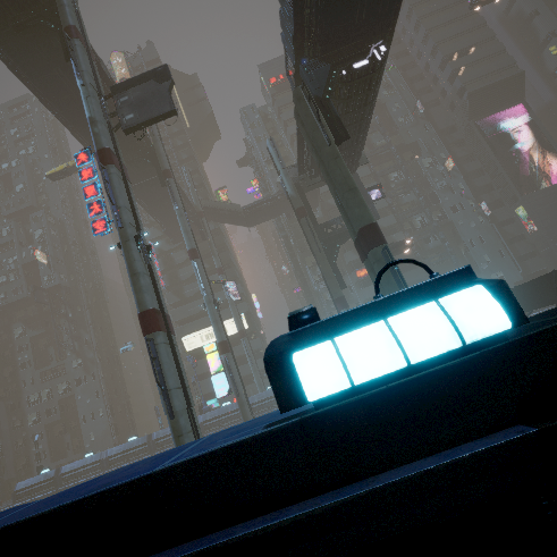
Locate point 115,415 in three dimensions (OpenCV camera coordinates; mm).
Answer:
(-27267, 22849, 58465)

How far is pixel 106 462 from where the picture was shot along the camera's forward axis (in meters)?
41.1

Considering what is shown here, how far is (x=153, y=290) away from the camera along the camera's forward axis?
16723mm

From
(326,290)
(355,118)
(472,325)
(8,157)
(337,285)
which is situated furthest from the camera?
(8,157)

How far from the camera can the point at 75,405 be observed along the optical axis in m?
60.9

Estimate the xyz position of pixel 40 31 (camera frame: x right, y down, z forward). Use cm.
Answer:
(-1617, -1676, 2348)

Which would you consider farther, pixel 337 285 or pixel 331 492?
pixel 337 285

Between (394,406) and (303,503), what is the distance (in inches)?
24.9

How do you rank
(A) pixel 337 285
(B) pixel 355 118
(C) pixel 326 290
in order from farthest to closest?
(C) pixel 326 290, (A) pixel 337 285, (B) pixel 355 118

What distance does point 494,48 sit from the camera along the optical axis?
60769mm

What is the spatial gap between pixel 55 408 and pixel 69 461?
336 inches

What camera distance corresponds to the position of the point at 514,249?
5840 centimetres

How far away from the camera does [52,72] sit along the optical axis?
26242 mm

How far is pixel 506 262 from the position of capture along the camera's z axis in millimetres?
56397

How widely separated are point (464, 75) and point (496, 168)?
615 inches

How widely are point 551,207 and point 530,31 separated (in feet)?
151

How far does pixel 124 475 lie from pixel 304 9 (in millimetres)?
20793

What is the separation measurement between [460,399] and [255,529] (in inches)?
44.6

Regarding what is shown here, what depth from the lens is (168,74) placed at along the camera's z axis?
67.7 ft

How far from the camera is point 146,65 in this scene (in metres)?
70.7

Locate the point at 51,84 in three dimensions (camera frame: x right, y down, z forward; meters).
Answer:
(-17.71, -15.12, 27.06)

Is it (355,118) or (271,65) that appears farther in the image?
(271,65)

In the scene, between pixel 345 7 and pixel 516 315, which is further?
pixel 345 7
